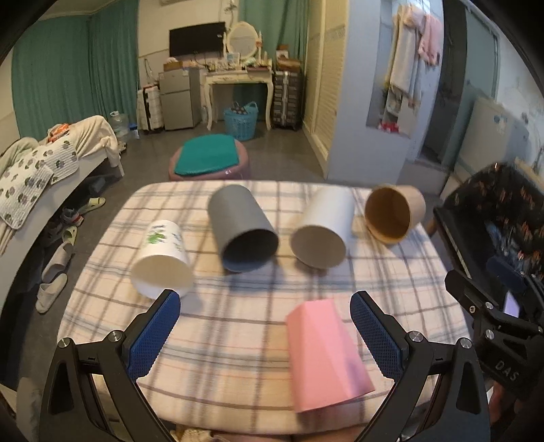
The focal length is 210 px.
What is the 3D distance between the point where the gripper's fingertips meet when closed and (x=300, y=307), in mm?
64

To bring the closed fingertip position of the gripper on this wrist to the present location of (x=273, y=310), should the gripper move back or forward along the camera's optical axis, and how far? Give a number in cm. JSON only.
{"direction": "forward", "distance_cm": 9.1}

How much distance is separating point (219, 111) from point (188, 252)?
8.464 ft

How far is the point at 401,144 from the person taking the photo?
115.7 cm

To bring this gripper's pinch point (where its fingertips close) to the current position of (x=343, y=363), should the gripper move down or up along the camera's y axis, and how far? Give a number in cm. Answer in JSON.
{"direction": "down", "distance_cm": 6.5}

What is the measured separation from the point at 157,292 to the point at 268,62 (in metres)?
2.586

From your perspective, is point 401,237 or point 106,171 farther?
point 106,171

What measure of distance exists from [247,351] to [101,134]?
65.77 inches

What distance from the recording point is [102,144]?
106.7 cm

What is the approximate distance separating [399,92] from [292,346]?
1451 millimetres

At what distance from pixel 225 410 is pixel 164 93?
2793 millimetres

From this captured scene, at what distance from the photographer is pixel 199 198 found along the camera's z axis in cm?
36.3

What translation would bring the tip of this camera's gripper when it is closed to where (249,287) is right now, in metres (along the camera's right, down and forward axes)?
(-0.017, 0.029, 0.111)

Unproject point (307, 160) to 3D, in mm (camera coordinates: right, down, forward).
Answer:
(362, -612, 1670)

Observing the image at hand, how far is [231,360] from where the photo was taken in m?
0.179

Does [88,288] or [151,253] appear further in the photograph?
[88,288]

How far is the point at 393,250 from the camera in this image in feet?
0.933

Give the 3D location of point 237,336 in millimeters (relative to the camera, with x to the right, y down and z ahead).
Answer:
(-28, 107, 198)

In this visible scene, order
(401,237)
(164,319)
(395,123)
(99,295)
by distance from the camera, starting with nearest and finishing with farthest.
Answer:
(164,319) < (99,295) < (401,237) < (395,123)

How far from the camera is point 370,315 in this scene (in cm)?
8.2

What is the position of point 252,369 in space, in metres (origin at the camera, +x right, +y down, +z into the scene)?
(-0.012, 0.133, 0.173)

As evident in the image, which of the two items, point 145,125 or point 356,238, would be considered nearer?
point 356,238

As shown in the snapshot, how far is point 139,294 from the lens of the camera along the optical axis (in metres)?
0.223

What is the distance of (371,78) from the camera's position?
0.867 meters

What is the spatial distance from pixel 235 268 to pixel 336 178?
53.87 inches

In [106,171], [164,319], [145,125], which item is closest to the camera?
[164,319]

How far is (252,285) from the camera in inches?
9.60
